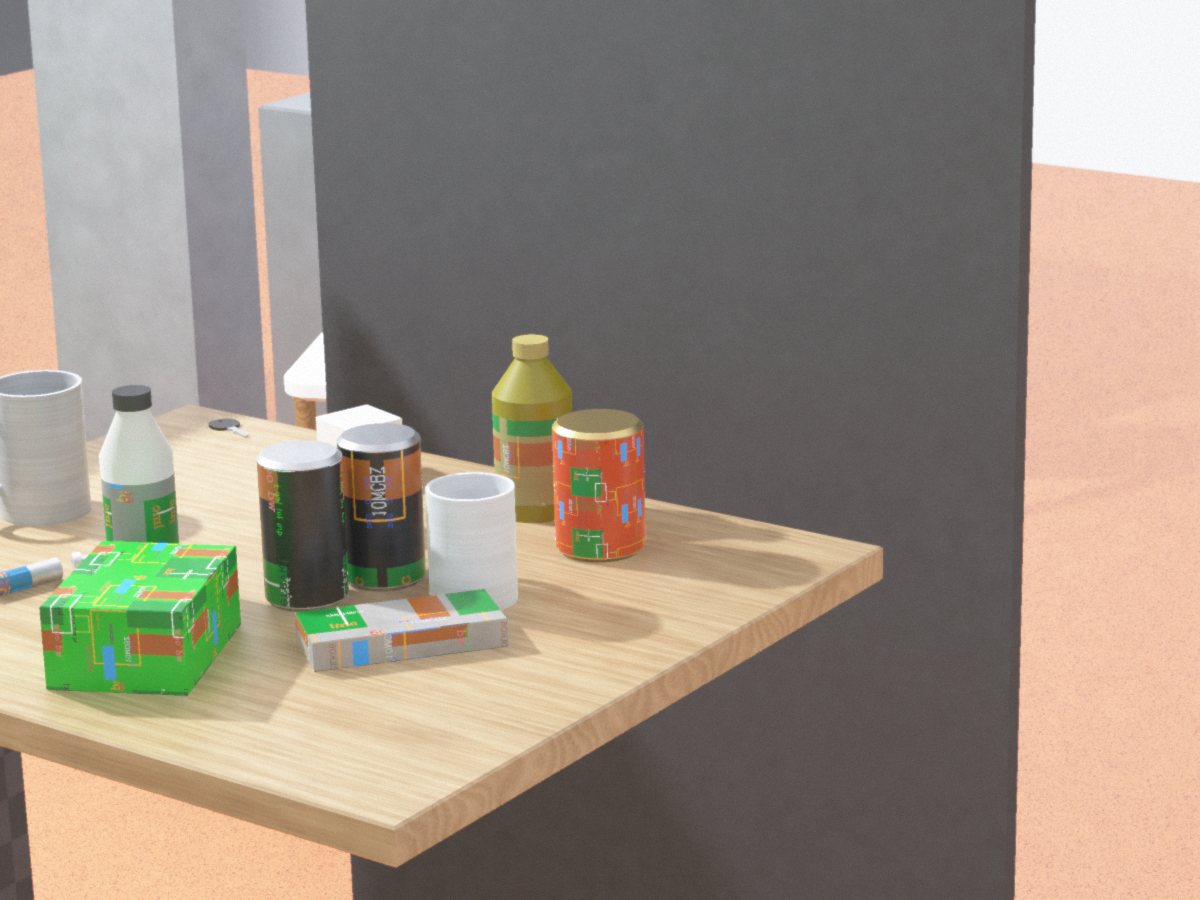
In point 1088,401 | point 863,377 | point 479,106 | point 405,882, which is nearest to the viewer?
point 863,377

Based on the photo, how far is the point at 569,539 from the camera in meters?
2.38

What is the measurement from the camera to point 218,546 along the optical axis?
224.2cm

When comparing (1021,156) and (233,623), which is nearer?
(233,623)

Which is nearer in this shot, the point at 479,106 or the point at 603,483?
the point at 603,483

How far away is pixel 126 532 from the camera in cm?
229.0

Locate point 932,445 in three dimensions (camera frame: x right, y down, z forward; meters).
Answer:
(0.294, -0.004, 2.601)

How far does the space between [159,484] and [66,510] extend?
0.24 meters

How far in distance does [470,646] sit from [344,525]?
0.537 feet

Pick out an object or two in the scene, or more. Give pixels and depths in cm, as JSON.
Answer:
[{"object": "bottle", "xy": [137, 473], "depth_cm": 227.4}, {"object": "key", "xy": [228, 426], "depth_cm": 274.5}]

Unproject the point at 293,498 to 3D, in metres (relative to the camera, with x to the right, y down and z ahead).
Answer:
(-0.235, 0.037, 2.256)

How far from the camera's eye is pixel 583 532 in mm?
2371

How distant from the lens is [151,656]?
6.977 ft

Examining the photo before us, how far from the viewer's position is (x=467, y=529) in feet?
7.39

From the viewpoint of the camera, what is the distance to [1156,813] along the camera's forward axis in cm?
354.4

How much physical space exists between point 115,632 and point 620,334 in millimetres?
782

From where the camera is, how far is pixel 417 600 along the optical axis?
7.357ft

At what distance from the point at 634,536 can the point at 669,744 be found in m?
0.53
